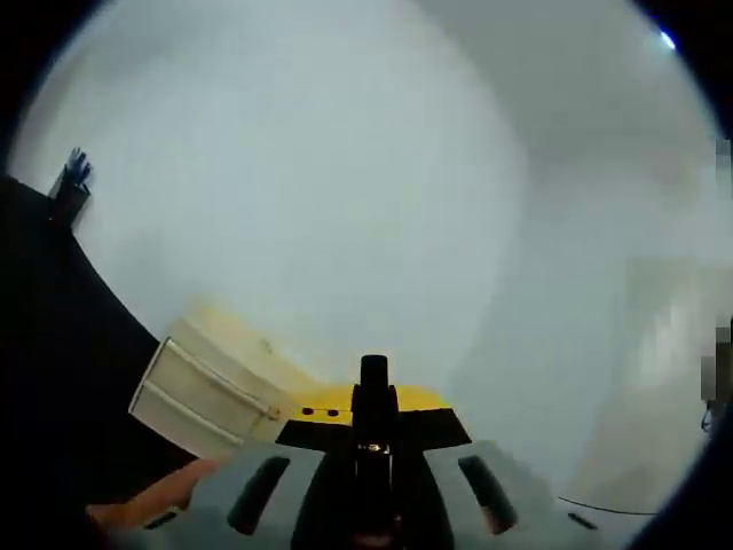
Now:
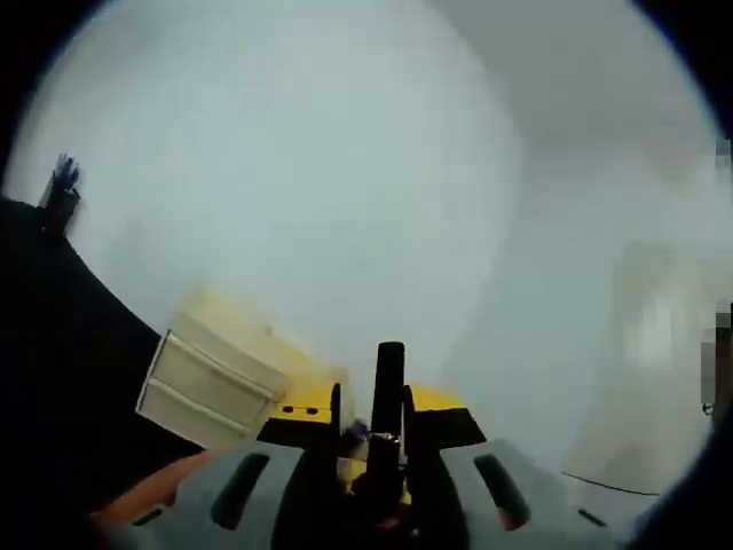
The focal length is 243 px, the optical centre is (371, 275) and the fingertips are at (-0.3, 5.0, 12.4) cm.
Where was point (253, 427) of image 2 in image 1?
[249, 438]
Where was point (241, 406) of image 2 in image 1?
[236, 417]
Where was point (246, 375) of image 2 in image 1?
[242, 387]
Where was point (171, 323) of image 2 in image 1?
[170, 330]
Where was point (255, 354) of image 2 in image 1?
[252, 367]
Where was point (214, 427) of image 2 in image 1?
[208, 437]
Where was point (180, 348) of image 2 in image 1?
[178, 355]
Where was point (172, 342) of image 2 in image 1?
[171, 348]
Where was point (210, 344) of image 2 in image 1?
[208, 354]
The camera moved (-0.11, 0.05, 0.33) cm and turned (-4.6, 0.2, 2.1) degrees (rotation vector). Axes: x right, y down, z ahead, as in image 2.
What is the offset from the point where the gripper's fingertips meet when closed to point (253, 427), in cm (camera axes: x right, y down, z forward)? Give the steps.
Match in image 1: (249, 438)
Lens distortion: too large to triangulate
Depth by eye: about 20.6 cm
Right of the camera: about -13.0 cm
Down from the camera: about 16.9 cm
From the fingertips = (right, down, depth) - fingertips = (-13.0, 16.9, 20.6) - (-0.3, 5.0, 12.4) = (-12.7, 11.9, 8.2) cm
Between the fingers? no
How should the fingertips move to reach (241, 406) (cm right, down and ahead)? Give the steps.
Match in image 1: (236, 417)
Lens distortion: too large to triangulate
Depth by eye: about 19.9 cm
Right of the camera: about -13.6 cm
Down from the camera: about 13.6 cm
From the fingertips = (right, down, depth) - fingertips = (-13.6, 13.6, 19.9) - (-0.3, 5.0, 12.4) = (-13.3, 8.6, 7.5) cm
Between the fingers? no
